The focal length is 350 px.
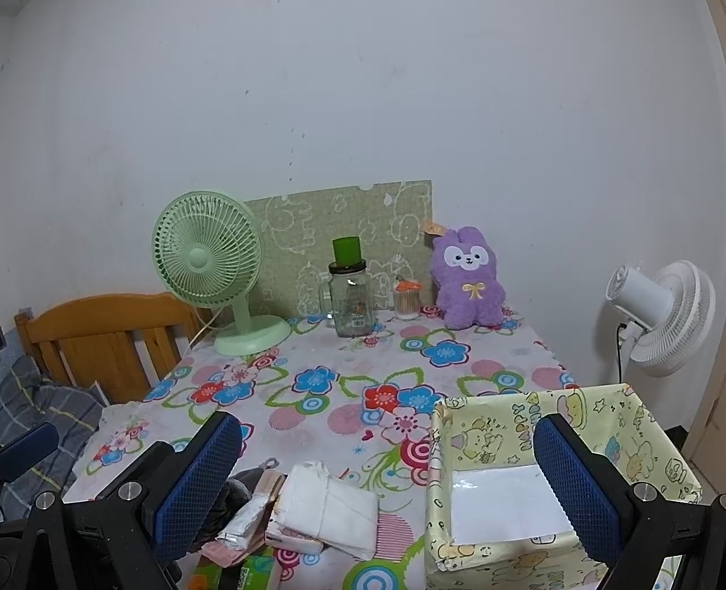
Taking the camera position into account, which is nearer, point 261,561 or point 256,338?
point 261,561

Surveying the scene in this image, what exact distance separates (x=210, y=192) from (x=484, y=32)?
0.68 meters

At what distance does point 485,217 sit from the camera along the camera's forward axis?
742mm

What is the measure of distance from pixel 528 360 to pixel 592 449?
0.25 meters

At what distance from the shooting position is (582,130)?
65.3 centimetres

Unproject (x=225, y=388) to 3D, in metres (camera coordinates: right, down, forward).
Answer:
(-0.237, 0.155, 0.552)

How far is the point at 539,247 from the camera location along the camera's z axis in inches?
29.57

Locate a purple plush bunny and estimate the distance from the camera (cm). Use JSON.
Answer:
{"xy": [467, 279], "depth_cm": 65.9}

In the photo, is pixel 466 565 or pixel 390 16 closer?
pixel 466 565

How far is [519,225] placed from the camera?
2.426 feet

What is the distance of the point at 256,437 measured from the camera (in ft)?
1.39

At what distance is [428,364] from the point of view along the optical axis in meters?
0.55

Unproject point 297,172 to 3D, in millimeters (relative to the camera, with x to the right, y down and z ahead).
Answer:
(-148, -271, 737)

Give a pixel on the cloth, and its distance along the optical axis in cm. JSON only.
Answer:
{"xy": [328, 510], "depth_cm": 25.2}

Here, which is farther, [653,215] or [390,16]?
[653,215]

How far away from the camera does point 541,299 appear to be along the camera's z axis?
78.9 cm

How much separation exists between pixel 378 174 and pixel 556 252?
0.46 meters

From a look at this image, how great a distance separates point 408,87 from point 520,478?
739 millimetres

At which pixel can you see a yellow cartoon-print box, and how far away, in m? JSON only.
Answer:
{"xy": [514, 569], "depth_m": 0.150}

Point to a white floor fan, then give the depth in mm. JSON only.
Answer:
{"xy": [664, 313], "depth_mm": 570}

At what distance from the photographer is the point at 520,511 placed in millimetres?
249
